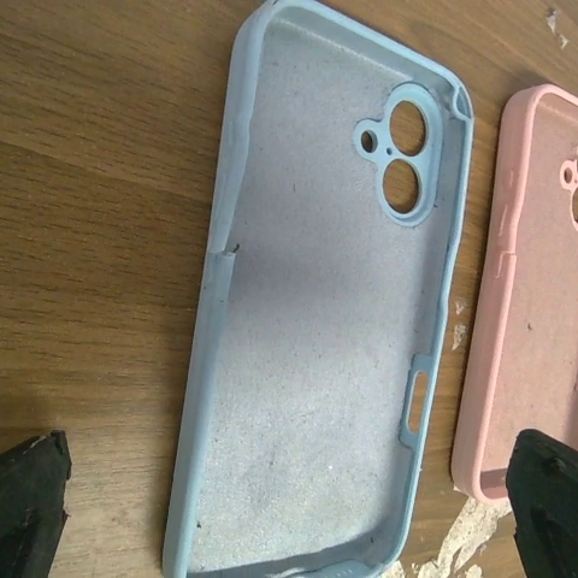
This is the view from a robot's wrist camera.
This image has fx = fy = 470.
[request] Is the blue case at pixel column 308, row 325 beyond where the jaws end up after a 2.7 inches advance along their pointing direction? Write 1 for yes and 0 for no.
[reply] 0
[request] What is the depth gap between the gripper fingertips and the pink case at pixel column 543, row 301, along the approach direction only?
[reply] That'd be 9.5 centimetres.
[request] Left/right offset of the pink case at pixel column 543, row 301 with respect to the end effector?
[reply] Roughly 10.2 centimetres right.
